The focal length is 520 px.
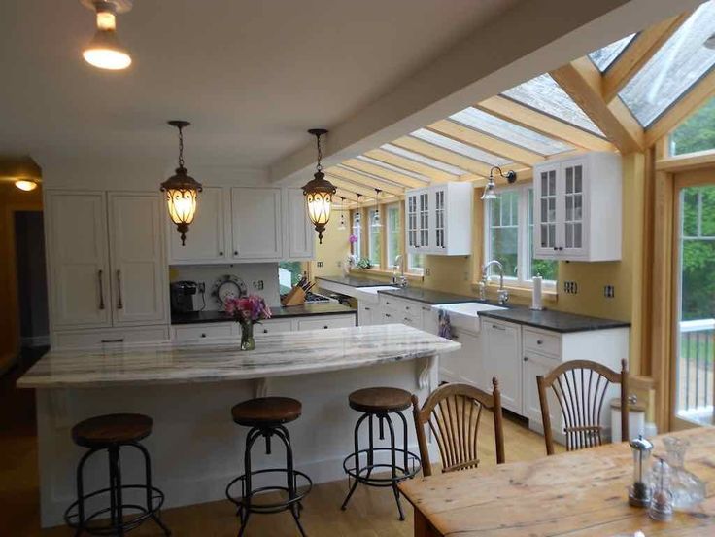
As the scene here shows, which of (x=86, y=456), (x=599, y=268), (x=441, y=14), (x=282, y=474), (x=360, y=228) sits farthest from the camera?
(x=360, y=228)

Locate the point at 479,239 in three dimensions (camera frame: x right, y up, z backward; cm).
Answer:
(134, 32, -577)

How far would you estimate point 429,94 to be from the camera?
8.10 ft

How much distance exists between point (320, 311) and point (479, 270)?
186 centimetres

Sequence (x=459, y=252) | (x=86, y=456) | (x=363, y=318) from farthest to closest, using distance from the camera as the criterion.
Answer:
(x=363, y=318), (x=459, y=252), (x=86, y=456)

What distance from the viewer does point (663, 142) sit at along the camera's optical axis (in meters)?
3.70

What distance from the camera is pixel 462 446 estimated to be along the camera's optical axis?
84.8 inches

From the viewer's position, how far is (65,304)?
4.71 metres

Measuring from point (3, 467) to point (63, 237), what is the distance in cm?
195

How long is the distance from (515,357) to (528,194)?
5.67 ft

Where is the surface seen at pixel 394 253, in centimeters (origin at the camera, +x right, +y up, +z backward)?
(60, 24, -842)

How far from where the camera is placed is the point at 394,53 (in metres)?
2.28

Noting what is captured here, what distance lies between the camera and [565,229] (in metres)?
4.14

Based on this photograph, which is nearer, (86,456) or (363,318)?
(86,456)

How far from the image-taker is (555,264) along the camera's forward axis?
4777 mm

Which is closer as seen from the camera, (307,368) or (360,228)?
(307,368)

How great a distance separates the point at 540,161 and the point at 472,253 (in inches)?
59.1

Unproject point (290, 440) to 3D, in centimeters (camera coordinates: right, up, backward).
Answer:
(-42, -109, -334)

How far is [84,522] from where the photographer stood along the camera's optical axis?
8.88 feet

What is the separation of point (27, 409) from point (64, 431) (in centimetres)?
256

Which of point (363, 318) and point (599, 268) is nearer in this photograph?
point (599, 268)

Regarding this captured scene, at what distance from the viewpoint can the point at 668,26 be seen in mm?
2801

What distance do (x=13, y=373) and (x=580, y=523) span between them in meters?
7.15
